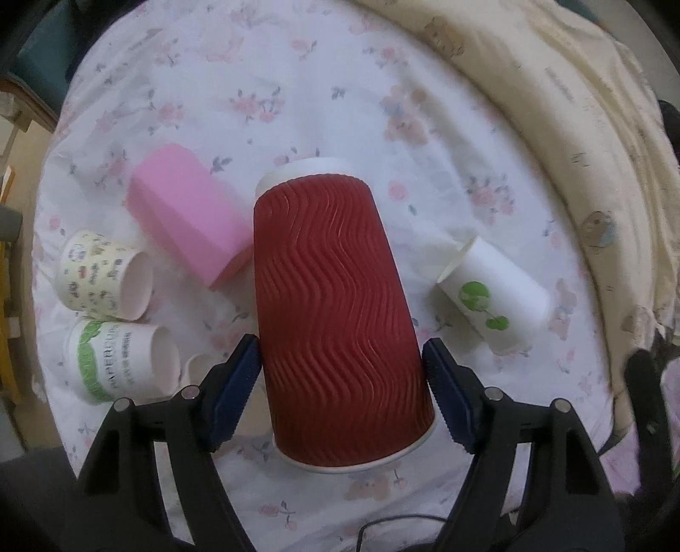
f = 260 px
<question>Which would a vertical shutter slit moving right-to-left across the frame expose last, the floral-print cup near (497, 296) or the red ribbed paper cup near (350, 403)?</question>
<answer>the red ribbed paper cup</answer>
<question>Would it be a mistake to describe the floral-print cup near (497, 296) as being to the right of the red ribbed paper cup near (350, 403) in this photo?</question>
<answer>no</answer>
<question>Suppose one were moved onto the camera's line of sight to the other, both keeping their distances. Which of the red ribbed paper cup near (350, 403) or the floral-print cup near (497, 296) would be blocked?</question>
<answer>the floral-print cup</answer>
<question>Would a depth camera at this viewpoint give the red ribbed paper cup near (350, 403) a lesser depth reading than the floral-print cup near (497, 296)?</question>
<answer>yes</answer>
